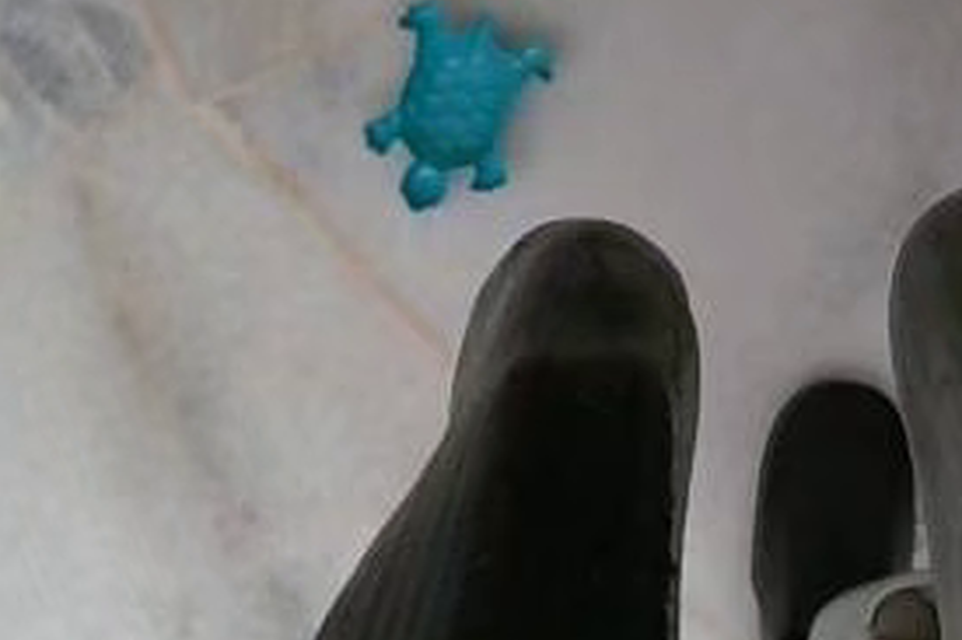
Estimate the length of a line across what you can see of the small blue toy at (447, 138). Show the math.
Physical size ≈ 9.0 cm
Edge pixels: (425, 209), (486, 15)
Apparent size = sqrt((486 - 425)^2 + (209 - 15)^2) = 203 px
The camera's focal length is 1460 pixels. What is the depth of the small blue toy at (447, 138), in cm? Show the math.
Distance from the camera = focal length * physical size / apparent size = 1460 * 9.0 / 203 = 64.7 cm
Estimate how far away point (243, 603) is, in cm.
64.4
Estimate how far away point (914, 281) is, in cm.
10.2
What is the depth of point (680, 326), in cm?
10.2
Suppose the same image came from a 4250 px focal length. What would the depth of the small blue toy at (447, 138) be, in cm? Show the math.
Distance from the camera = focal length * physical size / apparent size = 4250 * 9.0 / 203 = 188.4 cm
